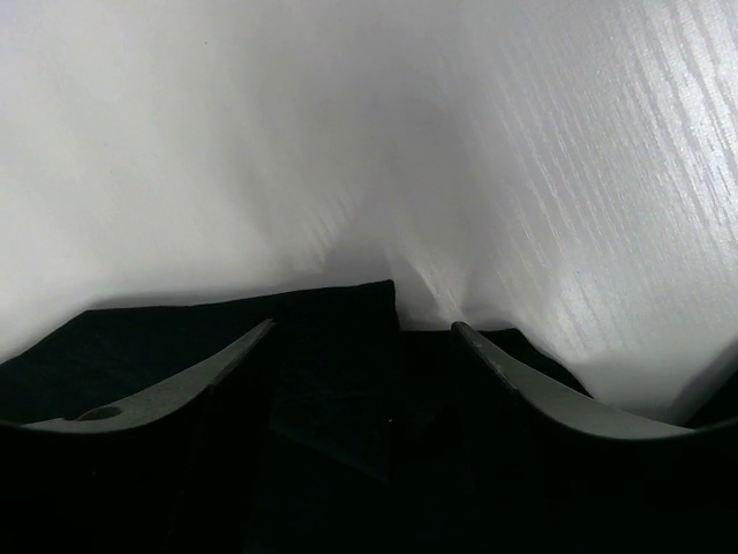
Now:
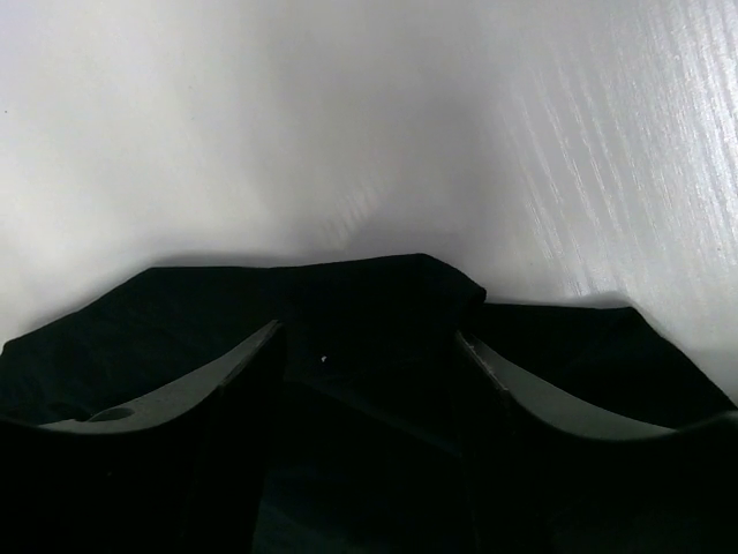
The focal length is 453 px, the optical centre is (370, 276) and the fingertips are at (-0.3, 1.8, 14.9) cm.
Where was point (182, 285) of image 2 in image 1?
[115, 326]
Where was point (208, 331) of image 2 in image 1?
[141, 369]
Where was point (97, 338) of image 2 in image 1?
[38, 381]
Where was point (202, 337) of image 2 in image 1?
[136, 375]
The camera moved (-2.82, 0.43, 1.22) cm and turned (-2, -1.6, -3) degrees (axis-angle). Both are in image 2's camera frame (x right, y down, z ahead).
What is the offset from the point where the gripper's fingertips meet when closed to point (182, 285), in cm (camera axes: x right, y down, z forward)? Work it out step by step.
Same point in image 1: (115, 326)
Lens distortion: small
Without the rotation = (115, 326) rotated by (2, 1.6, 3) degrees = (130, 297)
Parallax in x = 130 - 182 = -52 px
Pixels from centre = 130 - 370 = -240 px
Depth = (focal length * move right - pixels from centre * move ahead) / parallax = (453 * (-2.82) - (-240) * 1.22) / (-52) = (-1277.46 - (-292.8)) / (-52) = -984.66 / (-52) = 18.9 cm
Right of the camera = (x - centre x) * depth / focal length = (182 - 370) * 18.9 / 453 = -7.8 cm
Down from the camera = (y - centre y) * depth / focal length = (285 - 276) * 18.9 / 453 = 0.4 cm
Offset = (right, down, depth) - fingertips = (-7.8, 0.4, 18.9) - (-0.3, 1.8, 14.9) = (-7.5, -1.4, 4.0) cm
Between the fingers? no
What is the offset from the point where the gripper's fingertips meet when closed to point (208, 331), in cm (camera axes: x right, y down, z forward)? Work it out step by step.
Same point in image 1: (141, 369)
Lens distortion: small
Without the rotation = (141, 369) rotated by (2, 1.6, 3) degrees = (154, 340)
Parallax in x = 154 - 208 = -54 px
Pixels from centre = 154 - 370 = -216 px
Depth = (focal length * move right - pixels from centre * move ahead) / parallax = (453 * (-2.82) - (-216) * 1.22) / (-54) = (-1277.46 - (-263.52)) / (-54) = -1013.94 / (-54) = 18.8 cm
Right of the camera = (x - centre x) * depth / focal length = (208 - 370) * 18.8 / 453 = -6.7 cm
Down from the camera = (y - centre y) * depth / focal length = (331 - 276) * 18.8 / 453 = 2.3 cm
Offset = (right, down, depth) - fingertips = (-6.7, 2.3, 18.8) - (-0.3, 1.8, 14.9) = (-6.4, 0.5, 3.9) cm
Between the fingers? no
